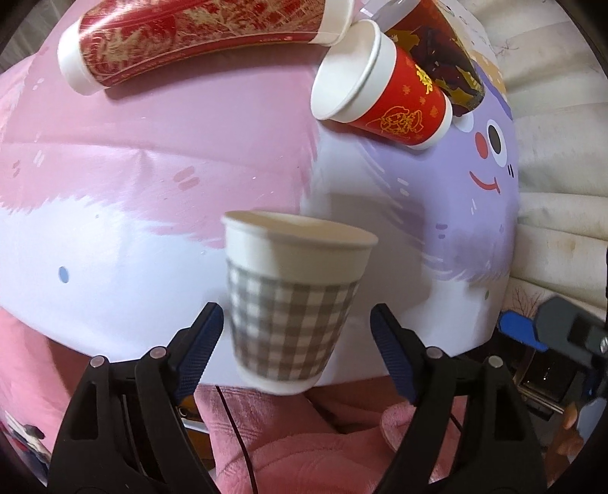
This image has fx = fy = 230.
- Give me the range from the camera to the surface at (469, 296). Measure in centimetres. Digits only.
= 28.1
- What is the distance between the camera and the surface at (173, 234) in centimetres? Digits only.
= 17.0
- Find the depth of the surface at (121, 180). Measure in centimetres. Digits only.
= 15.1
